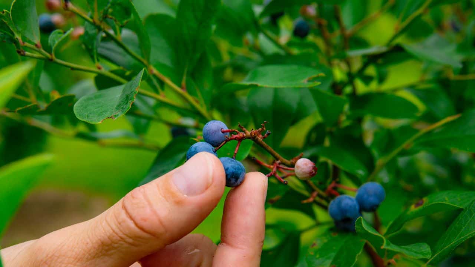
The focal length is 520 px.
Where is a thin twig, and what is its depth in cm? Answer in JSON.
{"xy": [407, 143], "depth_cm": 27.6}
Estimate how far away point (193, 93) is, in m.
0.253
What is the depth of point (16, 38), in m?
0.213
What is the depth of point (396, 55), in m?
0.289
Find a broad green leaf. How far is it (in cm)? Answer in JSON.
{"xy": [278, 77], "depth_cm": 23.1}
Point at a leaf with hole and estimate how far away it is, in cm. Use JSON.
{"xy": [108, 101], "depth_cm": 20.5}
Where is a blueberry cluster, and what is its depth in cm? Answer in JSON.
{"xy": [209, 148], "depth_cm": 20.3}
